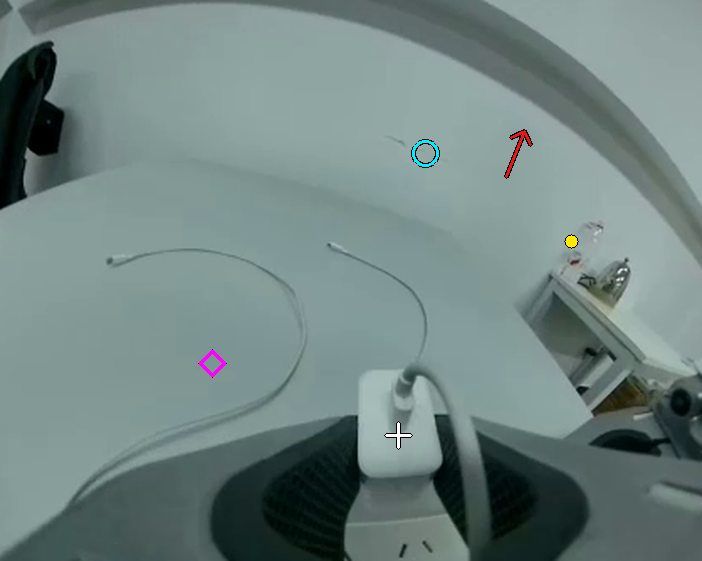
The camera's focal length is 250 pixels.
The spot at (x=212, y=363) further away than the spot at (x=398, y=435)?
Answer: Yes
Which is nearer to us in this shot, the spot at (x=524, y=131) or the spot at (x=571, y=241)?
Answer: spot at (x=524, y=131)
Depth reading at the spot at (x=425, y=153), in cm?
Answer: 84.0
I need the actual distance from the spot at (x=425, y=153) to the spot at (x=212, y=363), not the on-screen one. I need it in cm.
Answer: 91.2
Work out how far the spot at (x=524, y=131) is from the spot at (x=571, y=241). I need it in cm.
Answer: 54.7
